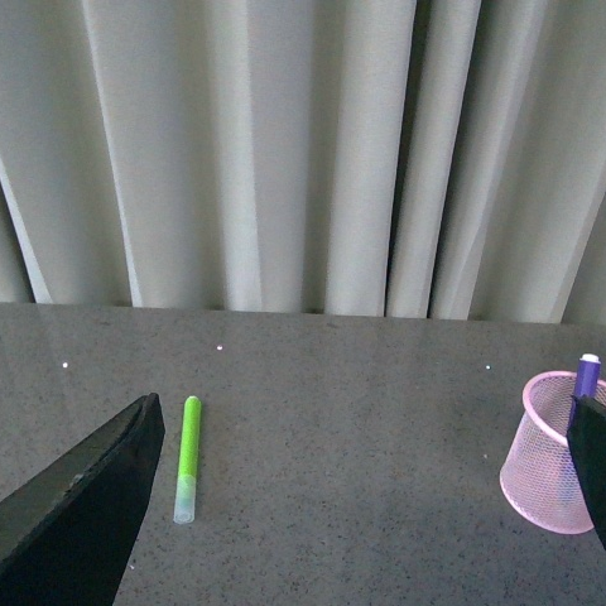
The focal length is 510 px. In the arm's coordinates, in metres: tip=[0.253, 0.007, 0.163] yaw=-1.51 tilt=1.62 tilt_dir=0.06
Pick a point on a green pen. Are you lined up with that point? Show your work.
Green pen: at (187, 447)
Going straight down, the gripper lands: below the image
Error right in the image ≈ -0.113 m
Error up in the image ≈ 0.257 m
Image right, in the arm's axes = (cos(yaw), sin(yaw)) = (cos(-1.51), sin(-1.51)) = (0.061, -0.998)
Image up, in the arm's axes = (-sin(yaw), cos(yaw)) = (0.998, 0.061)
Move = error right * image right + error up * image up = -0.113 * (0.061, -0.998) + 0.257 * (0.998, 0.061) = (0.250, 0.128) m
Goal = tip + move = (0.253, 0.007) + (0.250, 0.128) = (0.503, 0.135) m
Length of the move = sqrt(0.250^2 + 0.128^2) = 0.281 m
Lined up (within 0.02 m)? 0.281 >= 0.02, so no
